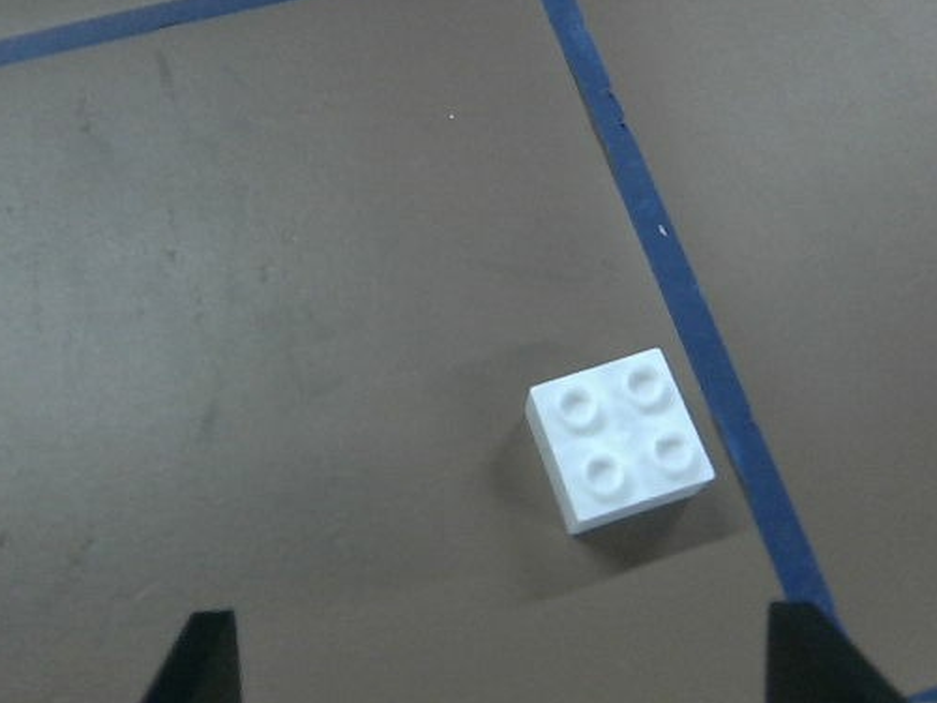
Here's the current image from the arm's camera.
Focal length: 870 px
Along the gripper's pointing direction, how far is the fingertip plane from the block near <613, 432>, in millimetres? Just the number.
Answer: 35
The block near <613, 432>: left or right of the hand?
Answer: right
